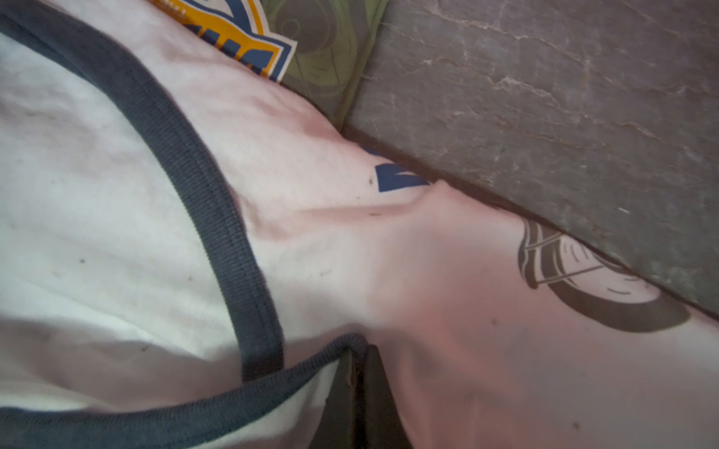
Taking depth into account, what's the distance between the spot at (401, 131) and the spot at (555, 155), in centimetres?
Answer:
9.6 cm
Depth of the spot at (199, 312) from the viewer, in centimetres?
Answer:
9.3 cm
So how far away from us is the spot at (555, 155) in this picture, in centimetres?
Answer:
15.3 cm
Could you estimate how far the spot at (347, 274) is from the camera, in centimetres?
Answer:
10.1 cm
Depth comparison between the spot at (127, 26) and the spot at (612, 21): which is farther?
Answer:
the spot at (612, 21)
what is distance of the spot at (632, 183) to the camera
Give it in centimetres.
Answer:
15.3 cm
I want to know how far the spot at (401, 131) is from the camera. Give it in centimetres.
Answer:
14.9 cm
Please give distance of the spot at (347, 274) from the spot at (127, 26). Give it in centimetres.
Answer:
13.1 cm
